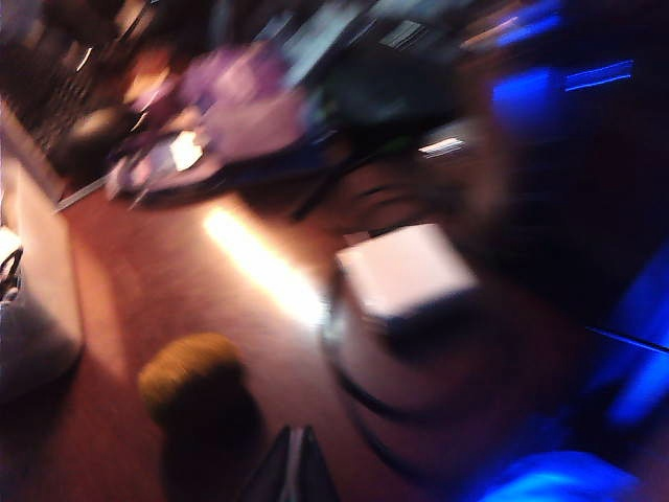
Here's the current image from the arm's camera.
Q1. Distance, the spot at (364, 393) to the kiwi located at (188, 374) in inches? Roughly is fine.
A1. ~5 in

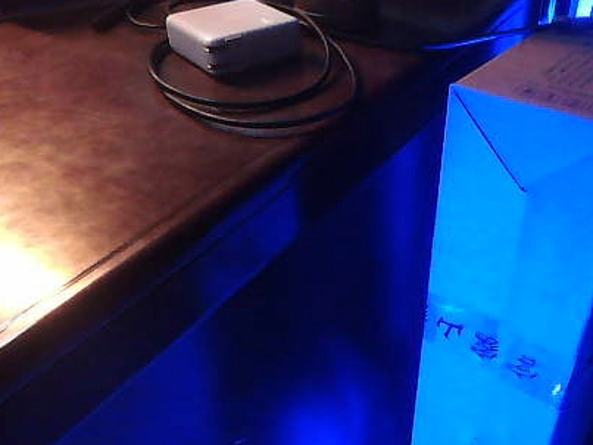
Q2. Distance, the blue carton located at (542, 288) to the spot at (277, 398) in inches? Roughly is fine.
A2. ~11 in

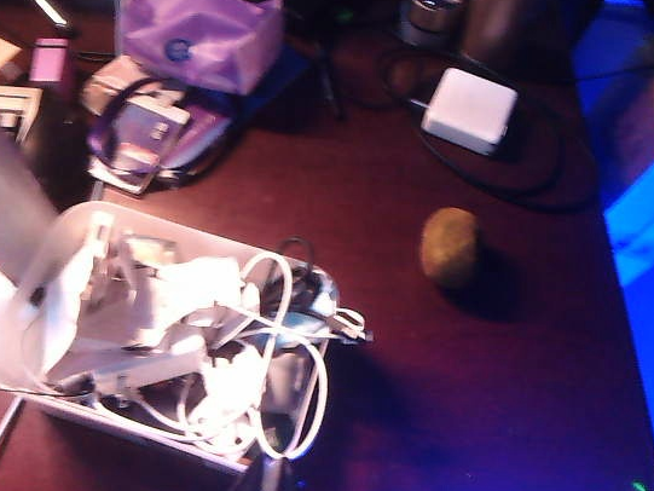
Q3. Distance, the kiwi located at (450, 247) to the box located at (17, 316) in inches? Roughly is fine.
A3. ~13 in

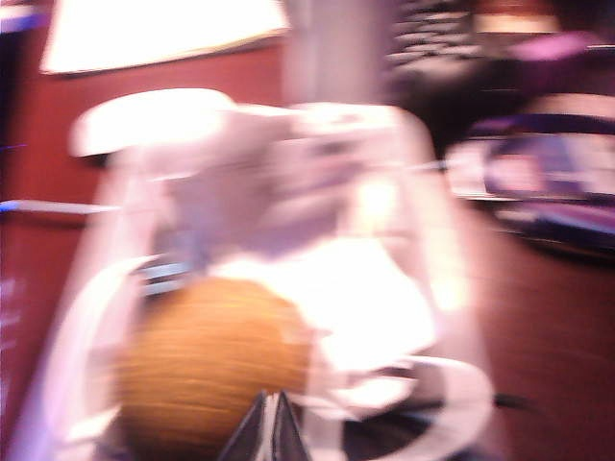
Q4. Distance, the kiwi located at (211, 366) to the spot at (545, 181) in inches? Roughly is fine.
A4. ~11 in

